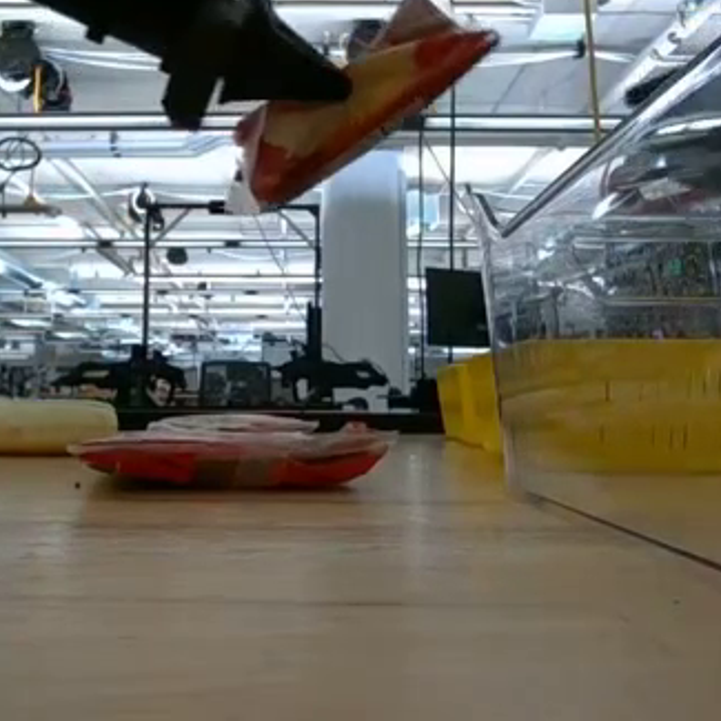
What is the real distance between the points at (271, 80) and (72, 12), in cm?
11.2
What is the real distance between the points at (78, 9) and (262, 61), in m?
0.100
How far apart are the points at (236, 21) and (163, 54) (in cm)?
8.6
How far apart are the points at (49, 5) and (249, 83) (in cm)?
11.1
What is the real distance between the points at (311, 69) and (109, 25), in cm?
11.2
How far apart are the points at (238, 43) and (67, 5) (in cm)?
11.6
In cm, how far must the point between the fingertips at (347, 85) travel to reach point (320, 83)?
1.9
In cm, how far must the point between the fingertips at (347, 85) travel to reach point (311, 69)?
2.8
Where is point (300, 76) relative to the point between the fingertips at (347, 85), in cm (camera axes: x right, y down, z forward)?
-2.8, 0.0, -1.6
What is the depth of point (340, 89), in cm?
42.4
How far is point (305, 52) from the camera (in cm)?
40.1
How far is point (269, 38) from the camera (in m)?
0.390
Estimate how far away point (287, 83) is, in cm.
41.2
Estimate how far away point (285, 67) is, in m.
0.407
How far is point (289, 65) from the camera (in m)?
0.406
